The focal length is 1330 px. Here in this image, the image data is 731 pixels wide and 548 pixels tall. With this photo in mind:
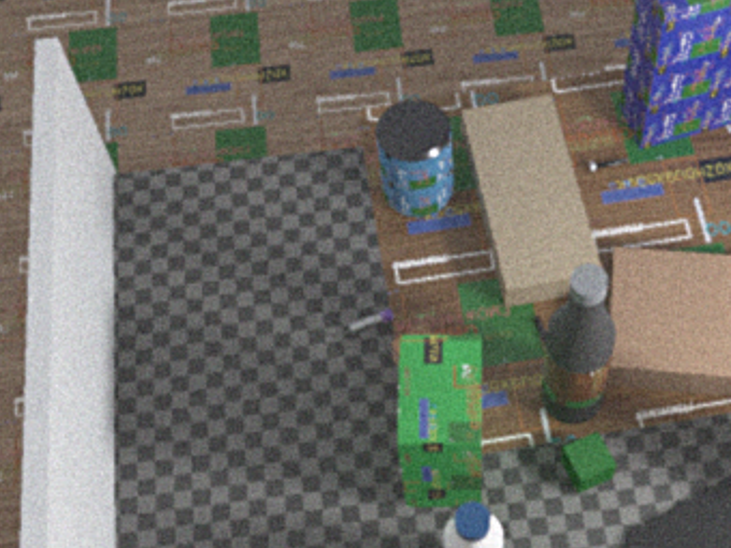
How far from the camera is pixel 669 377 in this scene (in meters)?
1.235

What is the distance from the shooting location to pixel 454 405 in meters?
1.103

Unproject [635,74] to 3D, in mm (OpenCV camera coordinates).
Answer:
(274, -204, 1345)

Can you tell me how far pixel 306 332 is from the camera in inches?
52.13

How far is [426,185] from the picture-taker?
1.326 metres

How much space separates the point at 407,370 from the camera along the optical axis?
1122 mm

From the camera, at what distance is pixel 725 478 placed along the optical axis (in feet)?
3.965

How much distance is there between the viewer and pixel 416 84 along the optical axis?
2225 mm

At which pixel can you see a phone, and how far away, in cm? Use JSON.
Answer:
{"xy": [708, 531], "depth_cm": 118.4}

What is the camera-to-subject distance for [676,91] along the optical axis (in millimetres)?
1323

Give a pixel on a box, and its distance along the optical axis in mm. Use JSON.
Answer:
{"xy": [719, 35], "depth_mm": 1262}
